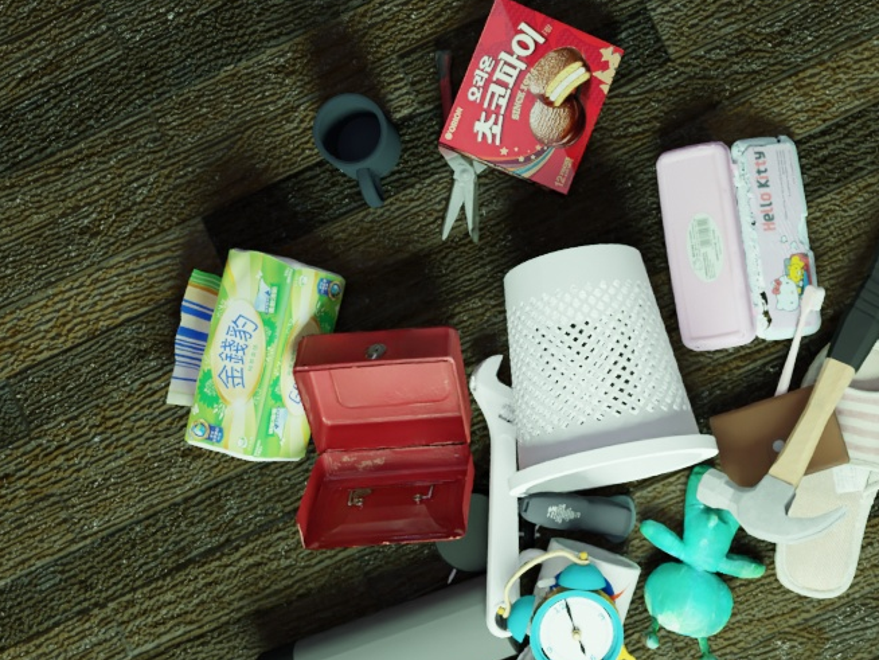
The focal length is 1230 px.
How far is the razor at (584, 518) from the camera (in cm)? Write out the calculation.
Edges: (520, 517), (637, 518)
Actual size across the view ≈ 11.1 cm
Apparent size = √((637 − 520)² + (518 − 517)²) = 117 px
Depth = focal length × actual size / apparent size = 1230 × 11.1 / 117 = 116.7 cm
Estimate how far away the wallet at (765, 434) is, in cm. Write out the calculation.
Edges: (717, 459), (840, 424)
Actual size across the view ≈ 12.2 cm
Apparent size = √((840 − 717)² + (459 − 424)²) = 128 px
Depth = focal length × actual size / apparent size = 1230 × 12.2 / 128 = 117.2 cm
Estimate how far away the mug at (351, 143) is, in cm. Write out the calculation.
Edges: (334, 96), (380, 206)
Actual size across the view ≈ 11.7 cm
Apparent size = √((380 − 334)² + (206 − 96)²) = 119 px
Depth = focal length × actual size / apparent size = 1230 × 11.7 / 119 = 120.9 cm
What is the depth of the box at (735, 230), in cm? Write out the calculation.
Edges: (716, 142), (746, 345)
Actual size across the view ≈ 20.0 cm
Apparent size = √((746 − 716)² + (345 − 142)²) = 205 px
Depth = focal length × actual size / apparent size = 1230 × 20.0 / 205 = 120.0 cm
